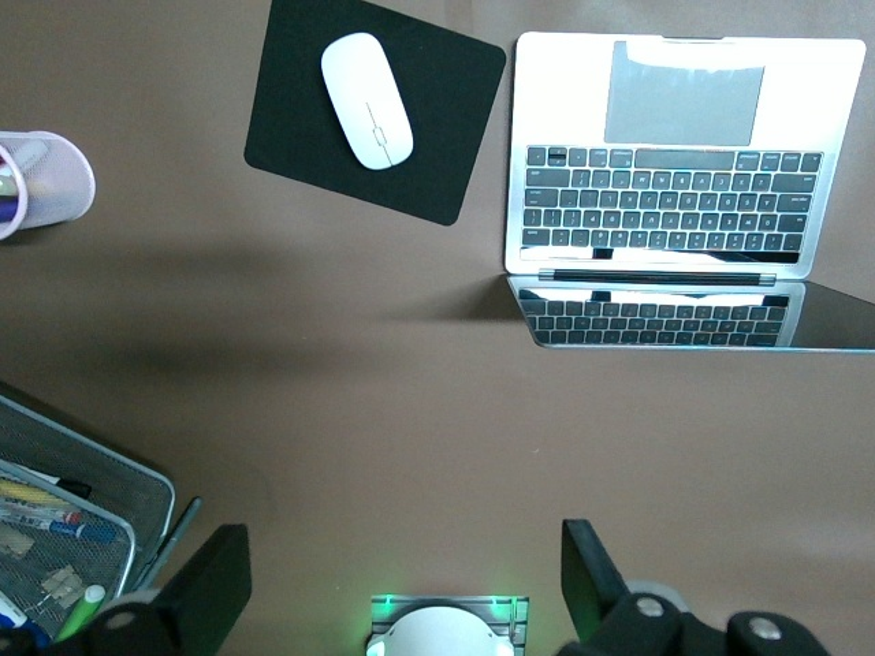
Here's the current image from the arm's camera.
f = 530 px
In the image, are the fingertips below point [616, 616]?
no
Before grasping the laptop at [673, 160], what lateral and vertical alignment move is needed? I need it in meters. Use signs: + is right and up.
(+0.222, +0.193)
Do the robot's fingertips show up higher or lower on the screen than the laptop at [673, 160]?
lower
